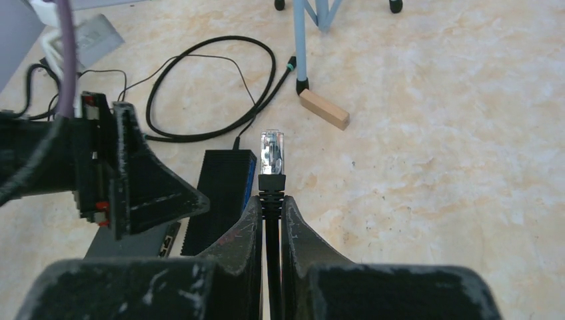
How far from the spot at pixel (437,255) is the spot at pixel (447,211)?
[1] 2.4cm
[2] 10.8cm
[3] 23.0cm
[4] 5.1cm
[4] 5.1cm
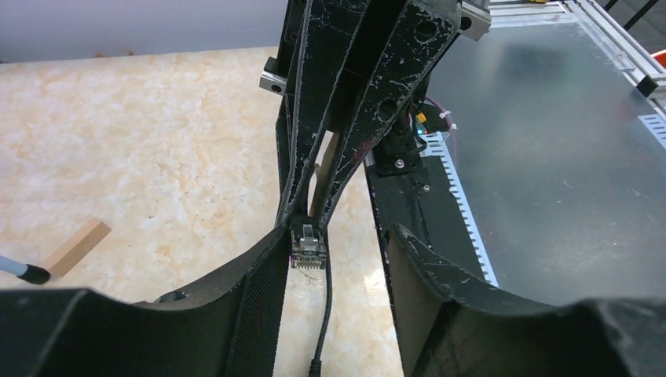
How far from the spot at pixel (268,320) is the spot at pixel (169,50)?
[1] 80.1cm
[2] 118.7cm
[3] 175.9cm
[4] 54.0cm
[1] 80.1cm
